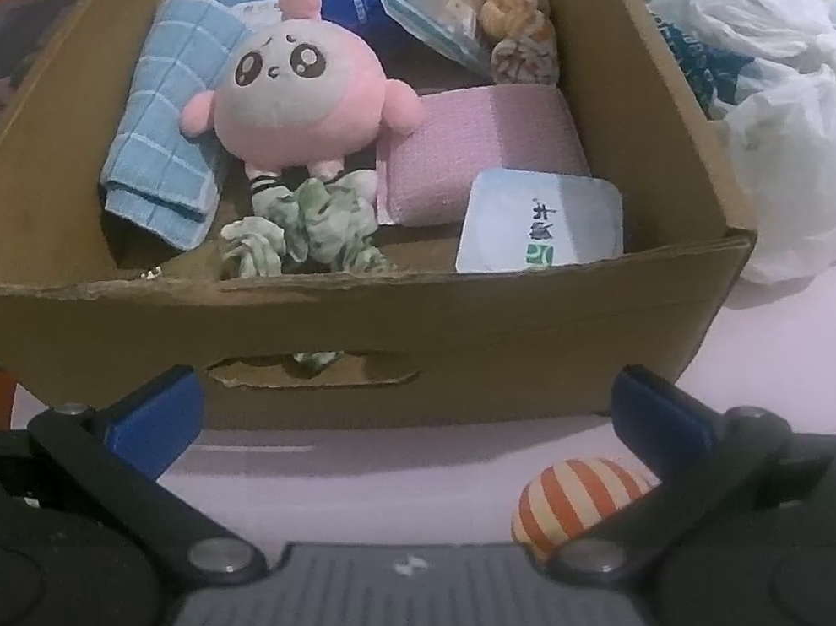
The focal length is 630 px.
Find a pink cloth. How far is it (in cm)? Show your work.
Pixel: (483, 148)
Opposite edges: (377, 168), (578, 137)
Apparent size = √((578 − 377)² + (168 − 137)²) = 203 px
Physical size ≈ 10.5 cm
Distance = focal length × physical size / apparent size = 630 × 10.5 / 203 = 32.6 cm
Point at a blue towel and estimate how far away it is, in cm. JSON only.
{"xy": [171, 122], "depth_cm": 32.7}
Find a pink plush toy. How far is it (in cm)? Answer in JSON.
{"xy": [289, 93], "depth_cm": 30.7}
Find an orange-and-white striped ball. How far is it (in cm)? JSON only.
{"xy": [572, 498], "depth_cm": 23.1}
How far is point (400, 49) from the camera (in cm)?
39.6
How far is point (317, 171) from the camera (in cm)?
33.0
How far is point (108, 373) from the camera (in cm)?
21.5
